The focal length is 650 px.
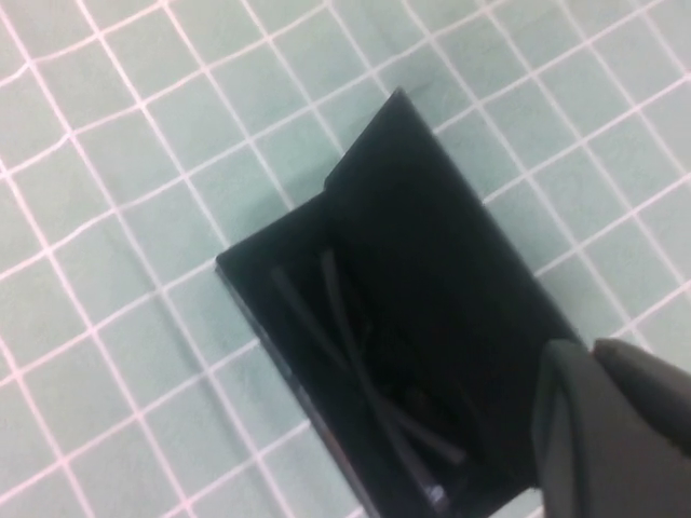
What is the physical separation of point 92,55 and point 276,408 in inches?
9.58

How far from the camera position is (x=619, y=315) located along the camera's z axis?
1.219 ft

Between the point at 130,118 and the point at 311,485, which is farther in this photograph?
the point at 130,118

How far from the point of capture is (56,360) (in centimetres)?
34.6

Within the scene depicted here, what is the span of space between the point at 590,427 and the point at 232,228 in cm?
30.9

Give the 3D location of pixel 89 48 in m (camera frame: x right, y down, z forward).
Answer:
(-0.156, -0.138, 0.405)

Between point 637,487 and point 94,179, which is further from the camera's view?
point 94,179

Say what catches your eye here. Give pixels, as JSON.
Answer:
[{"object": "case", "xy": [432, 271]}]

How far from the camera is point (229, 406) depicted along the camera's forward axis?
1.123 feet

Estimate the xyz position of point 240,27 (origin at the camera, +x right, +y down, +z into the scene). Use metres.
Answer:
(-0.065, -0.154, 0.414)

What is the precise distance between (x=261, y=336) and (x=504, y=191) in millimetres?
169

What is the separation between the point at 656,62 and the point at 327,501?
0.337 meters

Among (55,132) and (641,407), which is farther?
(55,132)

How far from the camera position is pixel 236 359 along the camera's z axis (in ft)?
1.149

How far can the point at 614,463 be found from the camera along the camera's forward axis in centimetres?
7.6

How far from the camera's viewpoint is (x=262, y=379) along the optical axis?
348 millimetres

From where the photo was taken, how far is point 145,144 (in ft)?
1.274

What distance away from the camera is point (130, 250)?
1.211 ft
